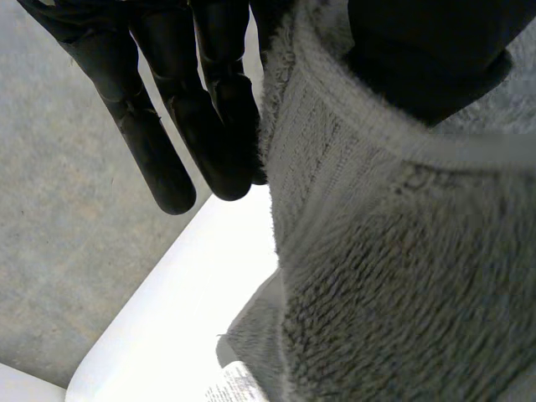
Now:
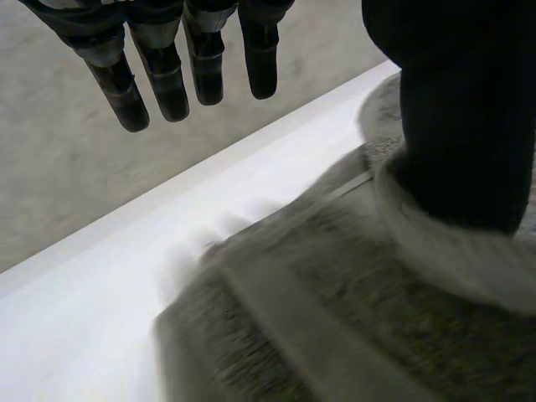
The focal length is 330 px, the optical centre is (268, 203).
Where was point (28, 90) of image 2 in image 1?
[101, 141]
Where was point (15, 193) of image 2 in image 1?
[121, 226]
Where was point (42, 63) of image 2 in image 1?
[103, 116]
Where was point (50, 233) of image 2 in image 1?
[156, 249]
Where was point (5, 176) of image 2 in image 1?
[109, 216]
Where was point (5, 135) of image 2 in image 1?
[98, 184]
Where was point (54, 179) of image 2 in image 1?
[144, 206]
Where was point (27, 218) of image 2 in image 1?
[136, 243]
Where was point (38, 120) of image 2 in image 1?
[117, 162]
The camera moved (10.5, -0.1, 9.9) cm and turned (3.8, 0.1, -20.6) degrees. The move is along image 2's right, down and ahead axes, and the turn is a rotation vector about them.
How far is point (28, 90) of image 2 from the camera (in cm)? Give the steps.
In image 1: (101, 141)
Lens distortion: small
Corrected for the turn = (101, 141) rotated by (-3.8, -0.1, 20.6) degrees = (131, 109)
Disparity in x = 131 − 28 = 103 px
Pixels from centre = 131 − 268 = -137 px
Depth = (focal length × move right − pixels from centre × move ahead) / disparity = (330 × 10.5 − (-137) × 9.9) / 103 = (3465 − (-1356.3)) / 103 = 4821.3 / 103 = 46.8 cm
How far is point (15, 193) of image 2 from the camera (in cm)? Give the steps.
In image 1: (121, 226)
Lens distortion: small
Corrected for the turn = (121, 226) rotated by (-3.8, -0.1, 20.6) degrees = (118, 194)
Disparity in x = 118 − 15 = 103 px
Pixels from centre = 118 − 268 = -150 px
Depth = (focal length × move right − pixels from centre × move ahead) / disparity = (330 × 10.5 − (-150) × 9.9) / 103 = (3465 − (-1485)) / 103 = 4950 / 103 = 48.1 cm
